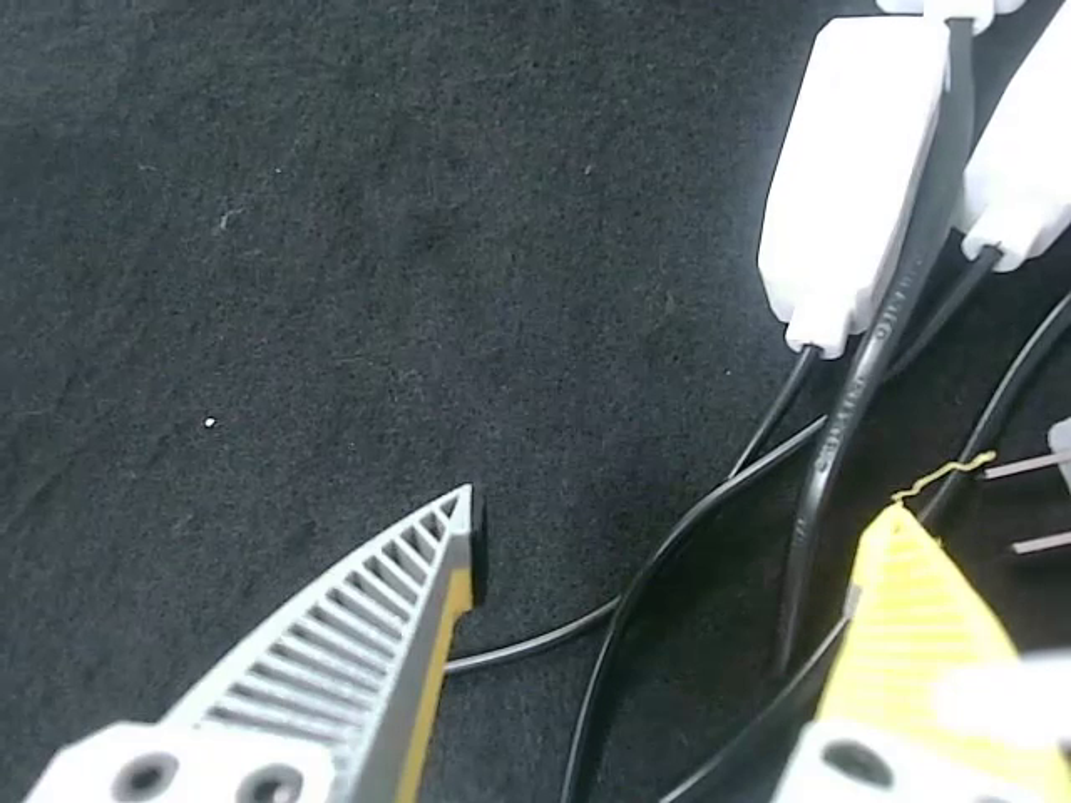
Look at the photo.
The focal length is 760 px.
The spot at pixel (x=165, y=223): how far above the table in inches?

0

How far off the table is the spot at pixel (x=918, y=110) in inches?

1

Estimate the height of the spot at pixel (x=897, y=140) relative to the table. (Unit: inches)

1

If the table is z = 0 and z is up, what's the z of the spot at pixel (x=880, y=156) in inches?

1

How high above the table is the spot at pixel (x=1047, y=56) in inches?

1

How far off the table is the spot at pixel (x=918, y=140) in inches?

1

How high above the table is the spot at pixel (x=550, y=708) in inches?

0

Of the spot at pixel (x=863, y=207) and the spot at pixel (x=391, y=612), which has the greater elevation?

spot at pixel (x=391, y=612)

